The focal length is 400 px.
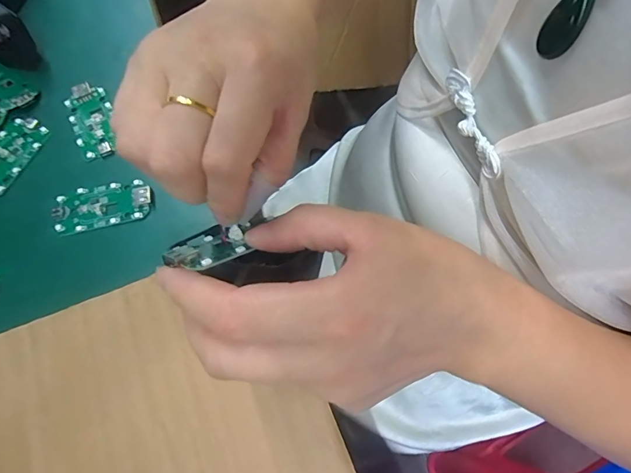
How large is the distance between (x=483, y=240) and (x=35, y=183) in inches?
11.95

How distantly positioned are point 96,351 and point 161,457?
7.2 centimetres

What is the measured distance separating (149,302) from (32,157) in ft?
0.476

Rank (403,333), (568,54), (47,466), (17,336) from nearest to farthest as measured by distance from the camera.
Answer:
(403,333), (568,54), (47,466), (17,336)

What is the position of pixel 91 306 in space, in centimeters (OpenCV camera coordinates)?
(-13.4, 4.2, 25.6)

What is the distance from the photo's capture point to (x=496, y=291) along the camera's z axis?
15.6cm

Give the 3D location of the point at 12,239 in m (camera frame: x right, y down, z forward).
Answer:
(-0.195, 0.002, 0.278)

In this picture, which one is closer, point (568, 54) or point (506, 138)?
point (568, 54)

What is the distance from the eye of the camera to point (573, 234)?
0.579ft

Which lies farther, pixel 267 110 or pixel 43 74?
pixel 43 74

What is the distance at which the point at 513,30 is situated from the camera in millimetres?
184

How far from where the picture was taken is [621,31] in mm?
146

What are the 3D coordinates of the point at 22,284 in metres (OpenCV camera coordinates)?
(-0.183, 0.030, 0.270)

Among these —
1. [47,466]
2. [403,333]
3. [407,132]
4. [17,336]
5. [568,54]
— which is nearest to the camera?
[403,333]

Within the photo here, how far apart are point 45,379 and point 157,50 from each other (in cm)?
19.6

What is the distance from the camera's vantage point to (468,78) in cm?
21.3

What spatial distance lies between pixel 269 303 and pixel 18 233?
0.227m

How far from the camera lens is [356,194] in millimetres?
350

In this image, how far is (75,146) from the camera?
0.303m

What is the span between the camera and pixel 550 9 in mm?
165

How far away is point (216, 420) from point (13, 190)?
0.695ft

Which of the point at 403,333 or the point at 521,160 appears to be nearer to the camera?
the point at 403,333

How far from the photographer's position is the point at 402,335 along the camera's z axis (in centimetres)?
14.4
